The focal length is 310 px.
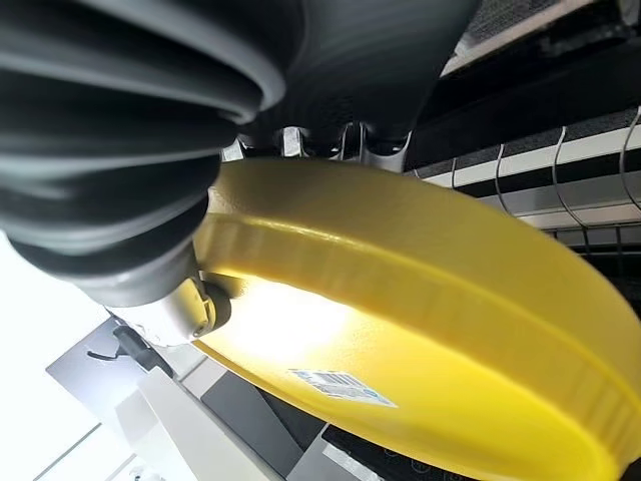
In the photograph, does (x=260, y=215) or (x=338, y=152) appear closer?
(x=260, y=215)

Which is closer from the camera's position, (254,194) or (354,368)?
(254,194)

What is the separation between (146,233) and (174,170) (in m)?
0.014

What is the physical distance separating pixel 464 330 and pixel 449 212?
0.100 feet

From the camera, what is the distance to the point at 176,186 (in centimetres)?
5.8

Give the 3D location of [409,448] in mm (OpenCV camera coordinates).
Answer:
(71, 130, 215)

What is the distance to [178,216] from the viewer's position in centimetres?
6.5

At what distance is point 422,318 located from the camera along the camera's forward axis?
0.074 metres

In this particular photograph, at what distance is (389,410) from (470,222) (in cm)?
15.0

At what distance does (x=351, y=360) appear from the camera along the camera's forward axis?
153mm

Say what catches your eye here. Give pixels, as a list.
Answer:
- yellow plate (420, 331)

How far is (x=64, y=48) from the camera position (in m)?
0.036

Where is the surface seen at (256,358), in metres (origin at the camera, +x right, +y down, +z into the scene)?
(-0.033, 0.069, 0.215)

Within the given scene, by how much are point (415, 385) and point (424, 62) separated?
0.452 feet

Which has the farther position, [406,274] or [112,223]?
[406,274]

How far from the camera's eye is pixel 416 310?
0.075 meters

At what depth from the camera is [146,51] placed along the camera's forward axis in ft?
0.136

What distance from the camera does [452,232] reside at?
8.1cm
